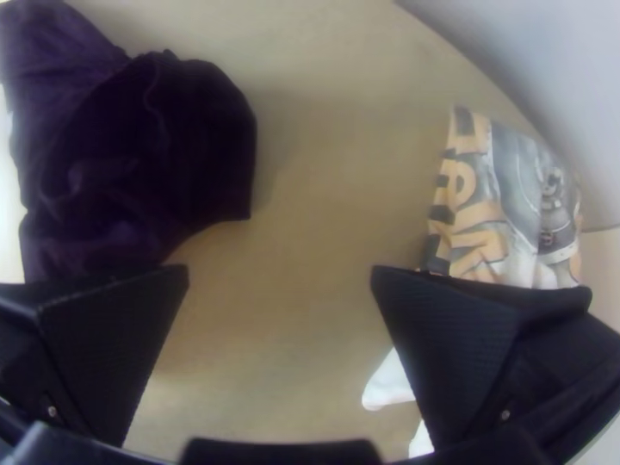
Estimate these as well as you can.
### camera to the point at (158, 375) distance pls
about 0.222 metres

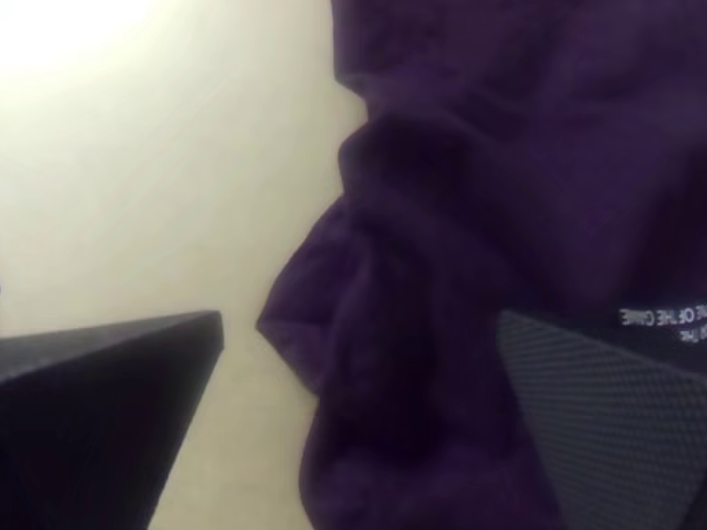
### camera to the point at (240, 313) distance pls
about 0.181 metres

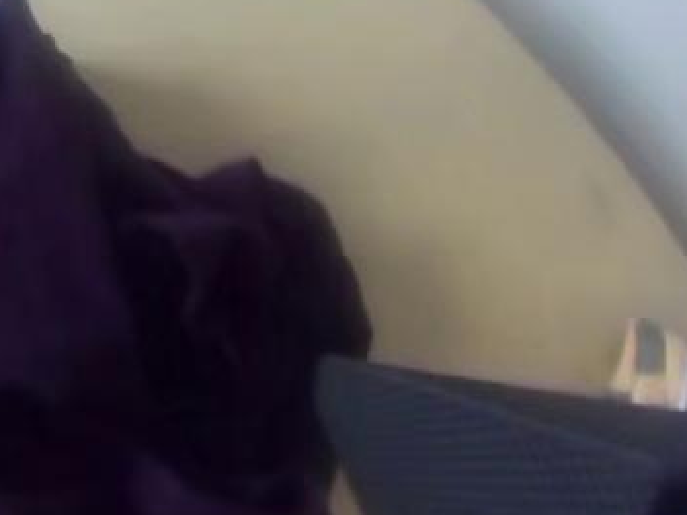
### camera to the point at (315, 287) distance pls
about 0.269 metres

